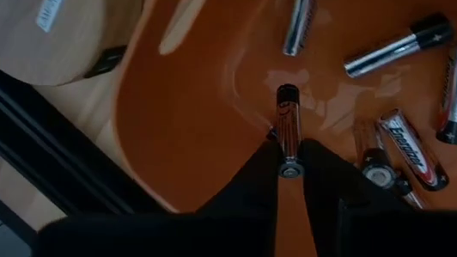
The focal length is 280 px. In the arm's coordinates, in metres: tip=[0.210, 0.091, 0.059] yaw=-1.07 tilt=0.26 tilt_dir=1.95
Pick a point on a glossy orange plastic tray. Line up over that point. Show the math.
Glossy orange plastic tray: at (179, 119)
Going straight down, the gripper lands at: (303, 105)
Gap right in the image ≈ -0.057 m
Gap up in the image ≈ 0.003 m
Image right, in the arm's axes = (cos(yaw), sin(yaw)) = (cos(-1.07), sin(-1.07)) = (0.480, -0.877)
Image up, in the arm's axes = (-sin(yaw), cos(yaw)) = (0.877, 0.480)
Move = gap right * image right + gap up * image up = -0.057 * (0.480, -0.877) + 0.003 * (0.877, 0.480) = (-0.025, 0.051) m
Goal = tip + move = (0.210, 0.091) + (-0.025, 0.051) = (0.185, 0.142) m
Distance to move = sqrt((-0.025)^2 + 0.051^2) = 0.057 m
Lined up before moving (within 0.02 m)? 0.057 >= 0.02, so no
